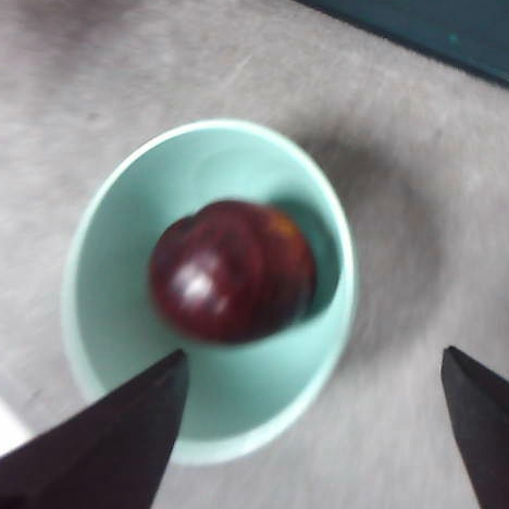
Tell me whether the plum needs to go down or up in the image to reach the teal bowl seen at (250, 389).
Options: down | up
down
width of the plum more than 3 cm?
Options: Yes | No
Yes
